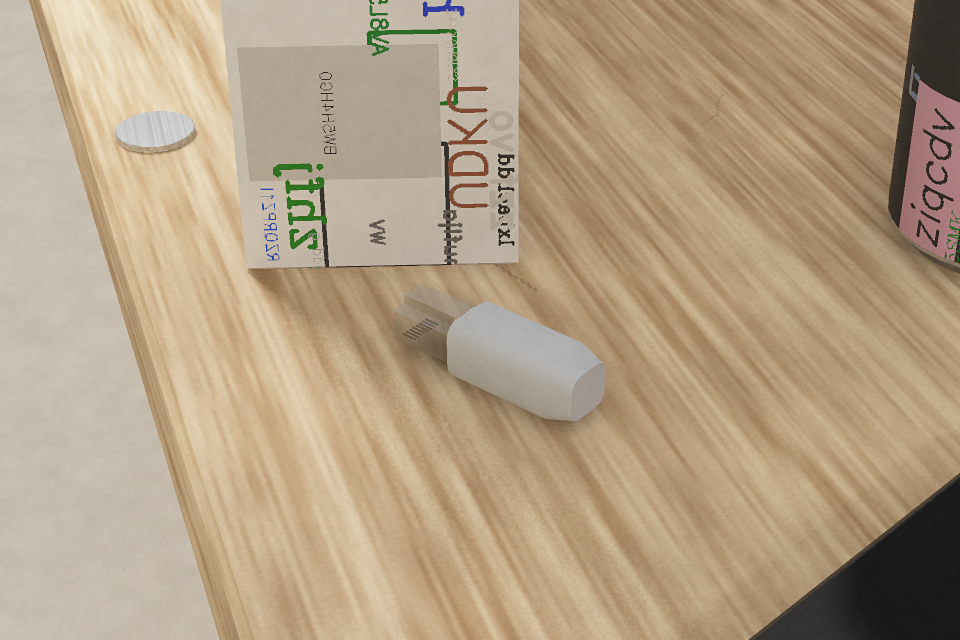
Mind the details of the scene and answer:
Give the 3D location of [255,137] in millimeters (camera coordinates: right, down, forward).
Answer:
(-47, -38, 367)

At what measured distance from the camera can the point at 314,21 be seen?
1.158 feet

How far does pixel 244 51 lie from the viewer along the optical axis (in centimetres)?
35.6

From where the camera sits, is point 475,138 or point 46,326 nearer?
point 475,138

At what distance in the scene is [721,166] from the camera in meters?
0.423

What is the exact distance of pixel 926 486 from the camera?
0.319m

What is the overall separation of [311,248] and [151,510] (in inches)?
49.37

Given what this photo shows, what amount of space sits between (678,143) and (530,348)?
11.8 cm

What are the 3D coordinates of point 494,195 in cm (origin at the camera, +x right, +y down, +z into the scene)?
(0.3, -2.7, 37.6)

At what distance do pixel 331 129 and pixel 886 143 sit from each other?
0.483 feet

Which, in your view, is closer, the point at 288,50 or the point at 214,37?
the point at 288,50

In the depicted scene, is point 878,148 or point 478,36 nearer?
point 478,36

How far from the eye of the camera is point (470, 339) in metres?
0.339

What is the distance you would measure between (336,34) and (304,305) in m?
0.058

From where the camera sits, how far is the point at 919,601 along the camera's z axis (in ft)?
0.922

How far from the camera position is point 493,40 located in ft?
1.168

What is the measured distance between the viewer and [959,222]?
37.0 centimetres
